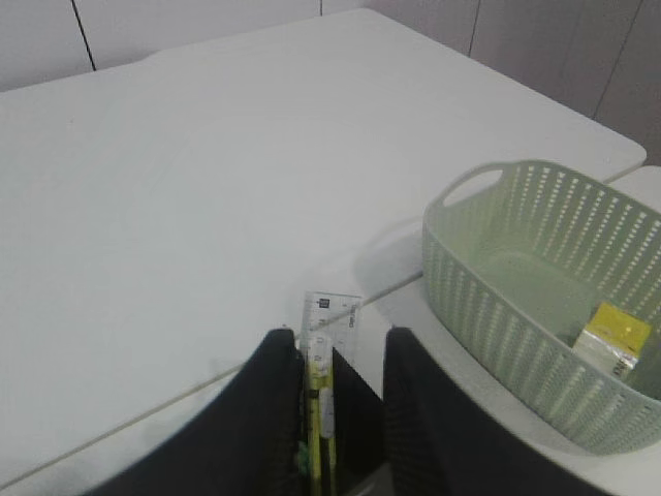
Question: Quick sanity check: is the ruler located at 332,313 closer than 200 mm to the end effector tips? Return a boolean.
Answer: True

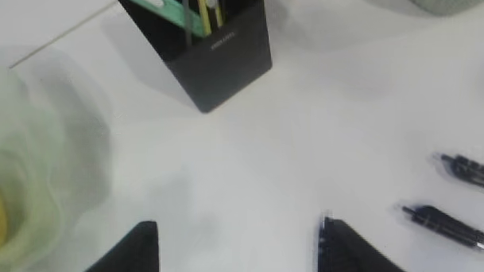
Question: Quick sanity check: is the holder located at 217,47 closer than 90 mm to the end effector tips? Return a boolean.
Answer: False

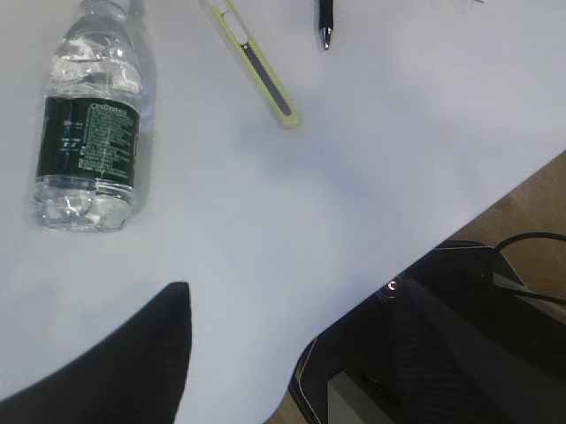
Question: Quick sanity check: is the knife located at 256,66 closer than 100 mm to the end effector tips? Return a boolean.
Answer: False

